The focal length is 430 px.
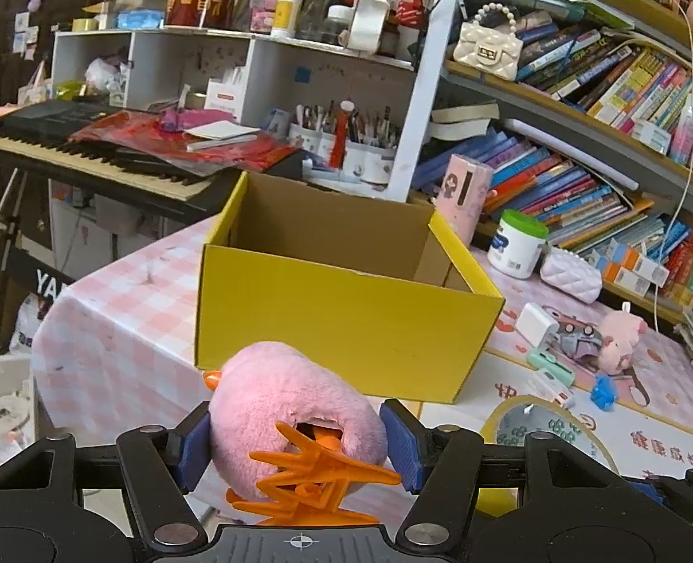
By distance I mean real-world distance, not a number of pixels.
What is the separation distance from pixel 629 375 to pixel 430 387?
1.319 ft

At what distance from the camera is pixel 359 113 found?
3.597 ft

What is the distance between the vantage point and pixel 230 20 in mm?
947

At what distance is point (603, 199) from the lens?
80.0 centimetres

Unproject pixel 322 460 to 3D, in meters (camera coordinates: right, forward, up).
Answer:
(-0.006, 0.111, -0.049)

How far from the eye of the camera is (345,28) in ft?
2.857

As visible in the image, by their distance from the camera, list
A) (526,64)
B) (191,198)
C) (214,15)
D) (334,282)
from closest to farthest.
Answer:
1. (334,282)
2. (191,198)
3. (526,64)
4. (214,15)

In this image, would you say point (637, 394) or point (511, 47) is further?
point (511, 47)

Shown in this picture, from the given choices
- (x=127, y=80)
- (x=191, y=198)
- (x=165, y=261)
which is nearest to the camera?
(x=165, y=261)

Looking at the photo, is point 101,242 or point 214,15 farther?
point 101,242

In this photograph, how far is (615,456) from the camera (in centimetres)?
37.8

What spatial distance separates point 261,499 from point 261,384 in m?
0.035

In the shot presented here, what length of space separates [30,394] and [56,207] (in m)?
0.700

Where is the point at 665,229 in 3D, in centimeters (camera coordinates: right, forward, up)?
(73.0, 76.9, 12.8)

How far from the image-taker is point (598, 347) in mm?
517

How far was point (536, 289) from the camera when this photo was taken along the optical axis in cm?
73.2

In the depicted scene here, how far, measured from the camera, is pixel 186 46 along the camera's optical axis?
1150mm

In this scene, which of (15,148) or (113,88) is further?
(113,88)

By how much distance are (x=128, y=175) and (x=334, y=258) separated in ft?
1.461

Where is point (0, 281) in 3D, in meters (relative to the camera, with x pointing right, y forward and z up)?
(-1.145, 1.084, 0.019)

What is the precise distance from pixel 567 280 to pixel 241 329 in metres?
0.644

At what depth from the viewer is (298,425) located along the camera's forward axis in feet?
0.400

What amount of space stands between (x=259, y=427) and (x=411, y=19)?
949 mm
